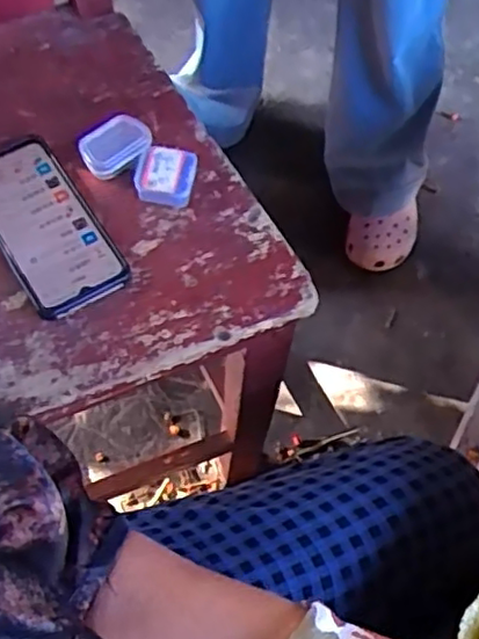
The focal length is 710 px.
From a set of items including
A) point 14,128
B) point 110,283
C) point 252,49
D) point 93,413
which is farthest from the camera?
point 252,49

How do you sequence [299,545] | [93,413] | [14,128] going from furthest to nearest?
1. [93,413]
2. [14,128]
3. [299,545]

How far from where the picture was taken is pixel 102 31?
0.680 m

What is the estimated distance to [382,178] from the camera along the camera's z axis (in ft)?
3.811

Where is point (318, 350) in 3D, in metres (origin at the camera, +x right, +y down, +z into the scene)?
(0.117, 0.047, 1.059)

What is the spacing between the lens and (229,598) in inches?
12.73

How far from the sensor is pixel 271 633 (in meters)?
0.304

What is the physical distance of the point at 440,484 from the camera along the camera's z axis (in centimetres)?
47.5

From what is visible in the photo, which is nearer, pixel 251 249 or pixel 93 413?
pixel 251 249

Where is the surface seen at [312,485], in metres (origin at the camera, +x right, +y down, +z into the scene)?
(0.050, 0.114, 0.481)

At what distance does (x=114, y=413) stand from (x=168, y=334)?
500 millimetres

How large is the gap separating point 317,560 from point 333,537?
18 millimetres

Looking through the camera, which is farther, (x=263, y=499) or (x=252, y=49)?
(x=252, y=49)

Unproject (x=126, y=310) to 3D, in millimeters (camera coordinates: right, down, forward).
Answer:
(-85, -7, 534)

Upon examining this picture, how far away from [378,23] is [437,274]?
1.309ft

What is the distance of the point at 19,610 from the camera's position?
0.941 ft

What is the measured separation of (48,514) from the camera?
0.319 m

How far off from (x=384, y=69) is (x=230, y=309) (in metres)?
0.616

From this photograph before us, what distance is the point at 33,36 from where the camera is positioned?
0.677 metres

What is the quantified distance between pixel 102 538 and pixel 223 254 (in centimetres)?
27.9

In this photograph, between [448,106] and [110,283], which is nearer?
[110,283]

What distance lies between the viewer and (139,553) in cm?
34.5

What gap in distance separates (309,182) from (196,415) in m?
0.511
